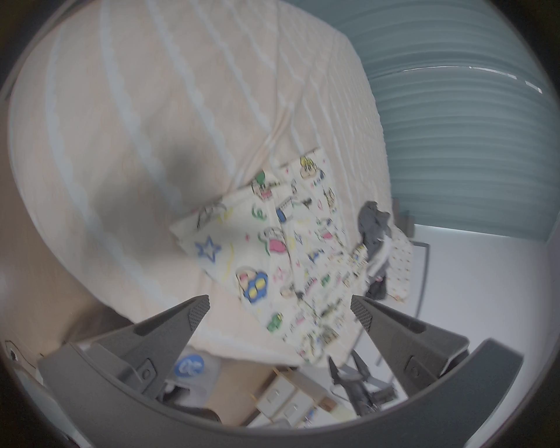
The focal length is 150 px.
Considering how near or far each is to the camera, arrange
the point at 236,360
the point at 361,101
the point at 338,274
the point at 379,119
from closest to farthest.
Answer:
the point at 236,360
the point at 338,274
the point at 361,101
the point at 379,119

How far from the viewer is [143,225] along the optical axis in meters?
0.11

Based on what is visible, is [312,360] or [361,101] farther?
[361,101]

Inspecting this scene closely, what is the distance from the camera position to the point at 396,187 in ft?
4.54

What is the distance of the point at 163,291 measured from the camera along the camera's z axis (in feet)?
0.43

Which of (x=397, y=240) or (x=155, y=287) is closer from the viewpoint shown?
(x=155, y=287)

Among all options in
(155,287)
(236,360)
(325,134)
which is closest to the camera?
(155,287)

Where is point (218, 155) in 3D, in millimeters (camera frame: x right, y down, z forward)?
(-71, -79, 160)

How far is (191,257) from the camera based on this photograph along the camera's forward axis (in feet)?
0.46

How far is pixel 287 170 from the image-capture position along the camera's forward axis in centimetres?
21.8

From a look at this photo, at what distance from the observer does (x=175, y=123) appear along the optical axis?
12.0 cm

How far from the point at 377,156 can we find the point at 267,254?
897 mm

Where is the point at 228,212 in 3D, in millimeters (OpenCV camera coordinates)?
(-52, -11, 150)

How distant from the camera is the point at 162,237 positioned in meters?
0.13

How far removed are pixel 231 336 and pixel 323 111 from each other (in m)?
0.50

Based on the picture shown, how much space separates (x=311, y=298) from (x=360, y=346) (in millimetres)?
1178

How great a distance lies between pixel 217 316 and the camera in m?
0.18

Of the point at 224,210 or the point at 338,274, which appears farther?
the point at 338,274

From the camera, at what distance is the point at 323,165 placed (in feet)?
0.97

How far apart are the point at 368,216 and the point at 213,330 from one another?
0.58 meters

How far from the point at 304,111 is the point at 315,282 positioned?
37.3 centimetres

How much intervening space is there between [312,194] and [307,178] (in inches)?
1.31

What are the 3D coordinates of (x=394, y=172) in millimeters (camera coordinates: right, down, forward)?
(1179, -531, 1274)
